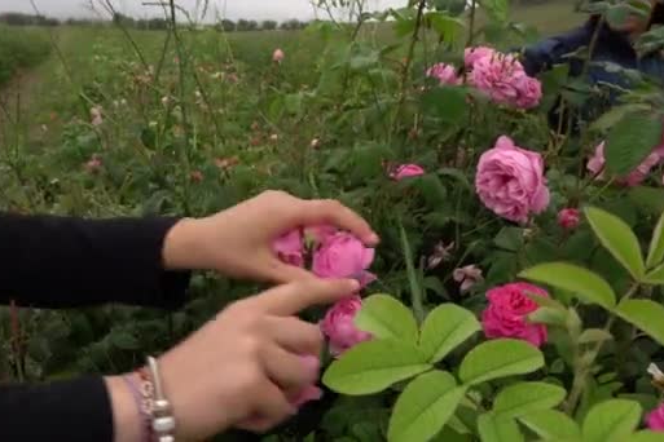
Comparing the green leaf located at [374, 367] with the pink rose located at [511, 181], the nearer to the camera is the green leaf.
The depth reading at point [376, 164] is 52 inches.
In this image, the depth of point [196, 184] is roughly 59 inches.
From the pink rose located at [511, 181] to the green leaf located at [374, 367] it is 16 inches.
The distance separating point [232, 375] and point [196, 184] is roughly 27 inches.
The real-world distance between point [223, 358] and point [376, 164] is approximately 21 inches.
